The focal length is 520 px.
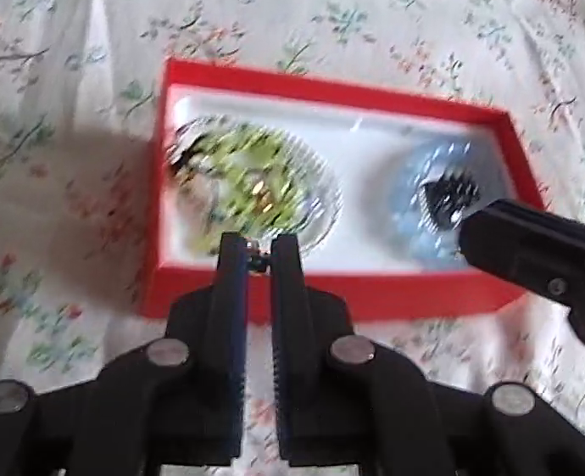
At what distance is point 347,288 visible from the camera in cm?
19.0

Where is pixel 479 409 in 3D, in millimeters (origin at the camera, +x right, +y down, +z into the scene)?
(30, 29, 77)

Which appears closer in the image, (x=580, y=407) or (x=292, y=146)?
(x=292, y=146)

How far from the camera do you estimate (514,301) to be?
10.40 inches

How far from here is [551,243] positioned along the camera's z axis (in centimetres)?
13.4

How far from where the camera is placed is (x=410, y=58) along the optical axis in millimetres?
314

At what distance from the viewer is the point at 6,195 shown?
0.197 metres

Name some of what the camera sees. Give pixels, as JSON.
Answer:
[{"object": "clear dish", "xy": [321, 210]}, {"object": "red box", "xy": [194, 265]}]

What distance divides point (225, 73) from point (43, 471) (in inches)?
6.85

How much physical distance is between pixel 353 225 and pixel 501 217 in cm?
8.0

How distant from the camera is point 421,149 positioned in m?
0.239

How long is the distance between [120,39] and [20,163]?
0.090 metres

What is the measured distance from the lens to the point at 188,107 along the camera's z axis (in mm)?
206

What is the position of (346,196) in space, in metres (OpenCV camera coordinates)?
(0.023, -0.017, 0.221)

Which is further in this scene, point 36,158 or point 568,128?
point 568,128

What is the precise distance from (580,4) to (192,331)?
491 millimetres

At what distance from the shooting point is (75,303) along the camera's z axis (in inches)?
7.69

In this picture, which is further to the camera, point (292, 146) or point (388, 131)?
point (388, 131)
